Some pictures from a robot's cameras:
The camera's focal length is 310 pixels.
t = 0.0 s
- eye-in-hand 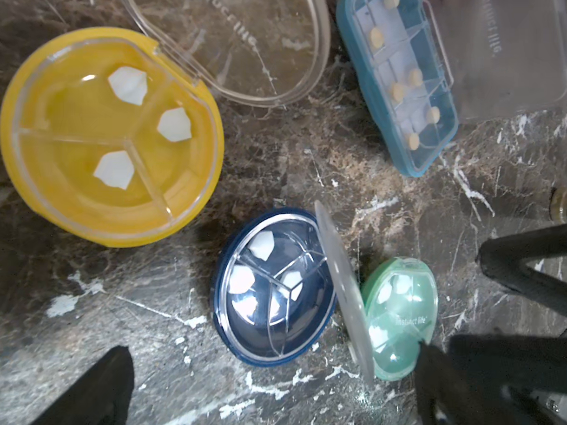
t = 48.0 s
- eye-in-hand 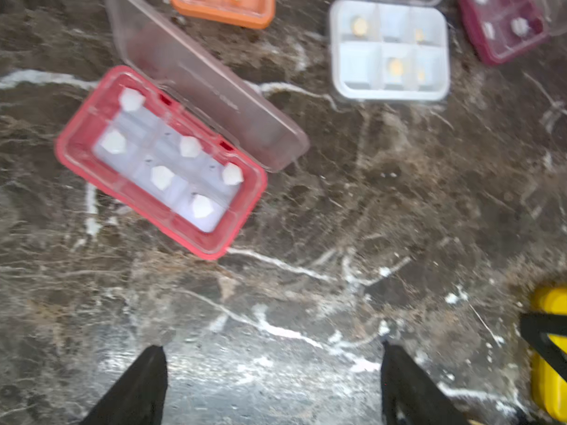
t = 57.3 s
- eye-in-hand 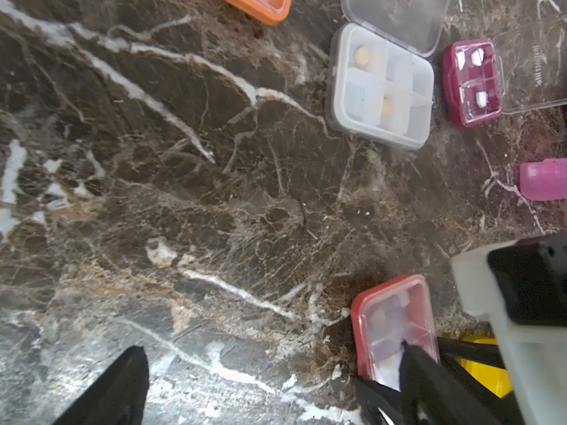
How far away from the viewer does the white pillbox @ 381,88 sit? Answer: 8.4 inches
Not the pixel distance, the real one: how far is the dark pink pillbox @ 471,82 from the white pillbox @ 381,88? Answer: 5.1 inches
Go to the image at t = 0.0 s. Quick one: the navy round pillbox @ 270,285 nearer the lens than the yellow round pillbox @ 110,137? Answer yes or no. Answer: no
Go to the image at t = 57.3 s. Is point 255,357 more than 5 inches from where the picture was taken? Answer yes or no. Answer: yes
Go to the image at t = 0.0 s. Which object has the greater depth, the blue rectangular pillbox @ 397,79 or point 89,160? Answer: the blue rectangular pillbox @ 397,79
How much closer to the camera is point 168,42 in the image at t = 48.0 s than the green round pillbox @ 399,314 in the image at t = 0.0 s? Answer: 3.3 inches
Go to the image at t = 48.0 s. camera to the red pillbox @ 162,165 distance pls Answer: 7.8 inches
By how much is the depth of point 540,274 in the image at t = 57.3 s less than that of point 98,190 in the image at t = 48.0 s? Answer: 2.2 inches
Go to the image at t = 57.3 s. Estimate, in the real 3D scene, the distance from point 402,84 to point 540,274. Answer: 5.6 inches
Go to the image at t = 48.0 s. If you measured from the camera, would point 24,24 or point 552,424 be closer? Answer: point 24,24
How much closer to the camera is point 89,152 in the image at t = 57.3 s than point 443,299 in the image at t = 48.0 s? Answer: 4.5 inches
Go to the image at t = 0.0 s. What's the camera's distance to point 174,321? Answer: 5.8 inches
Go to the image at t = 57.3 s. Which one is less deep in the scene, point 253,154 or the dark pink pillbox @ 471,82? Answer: point 253,154
